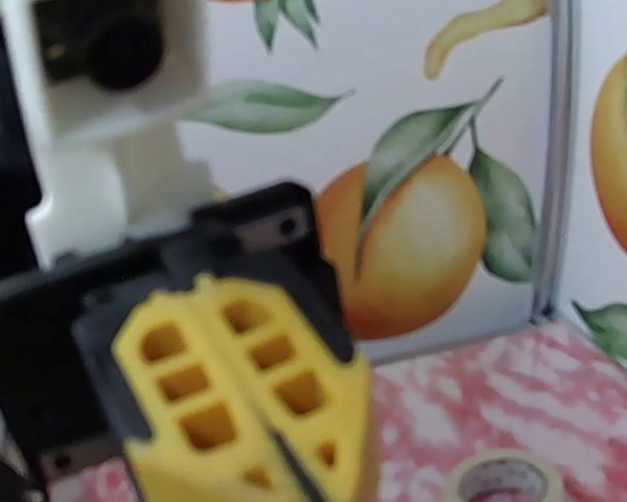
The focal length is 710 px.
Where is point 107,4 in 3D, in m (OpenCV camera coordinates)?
(-0.040, -0.049, 0.128)

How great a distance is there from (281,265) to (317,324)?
2.0cm

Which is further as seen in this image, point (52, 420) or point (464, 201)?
point (464, 201)

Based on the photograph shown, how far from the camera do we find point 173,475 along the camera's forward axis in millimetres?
117

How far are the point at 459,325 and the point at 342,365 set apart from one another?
89.0 cm

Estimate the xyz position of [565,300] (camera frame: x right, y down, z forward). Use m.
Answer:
(0.377, 0.072, 0.987)

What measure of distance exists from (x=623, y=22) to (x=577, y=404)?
0.463m

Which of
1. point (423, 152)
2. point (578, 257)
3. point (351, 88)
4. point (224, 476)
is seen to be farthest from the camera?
point (578, 257)

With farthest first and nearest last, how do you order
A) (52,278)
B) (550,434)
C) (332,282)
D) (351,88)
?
(351,88)
(550,434)
(332,282)
(52,278)

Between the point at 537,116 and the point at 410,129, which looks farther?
the point at 537,116

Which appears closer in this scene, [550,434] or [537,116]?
[550,434]

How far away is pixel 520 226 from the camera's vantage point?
3.183 ft

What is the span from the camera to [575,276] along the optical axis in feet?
3.142

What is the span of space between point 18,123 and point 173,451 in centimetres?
14.0

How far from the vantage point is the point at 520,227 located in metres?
0.970

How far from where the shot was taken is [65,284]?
0.157 metres

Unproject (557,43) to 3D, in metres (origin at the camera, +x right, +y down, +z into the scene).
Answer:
(0.330, -0.274, 0.860)

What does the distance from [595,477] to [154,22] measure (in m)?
0.676

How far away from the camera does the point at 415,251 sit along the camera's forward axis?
925 mm

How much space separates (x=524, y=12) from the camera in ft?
2.769

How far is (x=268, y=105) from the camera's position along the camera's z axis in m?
0.786

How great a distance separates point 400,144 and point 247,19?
248mm

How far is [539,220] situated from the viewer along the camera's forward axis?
97.6cm
